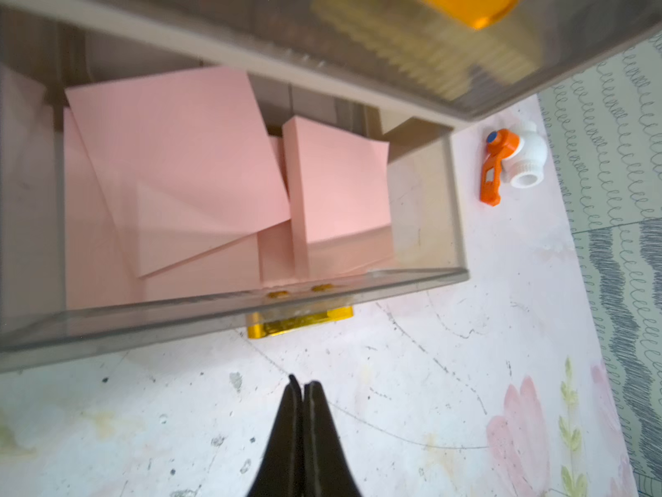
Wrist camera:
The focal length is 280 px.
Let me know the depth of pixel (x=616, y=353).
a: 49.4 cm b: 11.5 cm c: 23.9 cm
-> a: 49.4 cm
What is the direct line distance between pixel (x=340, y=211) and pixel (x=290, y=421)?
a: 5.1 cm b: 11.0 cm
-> b: 11.0 cm
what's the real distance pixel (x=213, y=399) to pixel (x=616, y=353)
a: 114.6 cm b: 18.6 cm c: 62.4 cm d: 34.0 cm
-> c: 62.4 cm
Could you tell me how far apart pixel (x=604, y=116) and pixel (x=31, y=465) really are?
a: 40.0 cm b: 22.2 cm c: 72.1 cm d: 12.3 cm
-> c: 72.1 cm
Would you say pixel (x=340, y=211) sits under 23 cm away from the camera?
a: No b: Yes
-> b: Yes
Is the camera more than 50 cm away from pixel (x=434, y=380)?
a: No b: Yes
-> a: No
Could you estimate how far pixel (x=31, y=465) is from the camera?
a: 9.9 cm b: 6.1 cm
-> a: 9.9 cm
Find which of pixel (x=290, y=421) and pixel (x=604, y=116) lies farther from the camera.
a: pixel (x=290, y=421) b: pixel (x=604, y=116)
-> b: pixel (x=604, y=116)
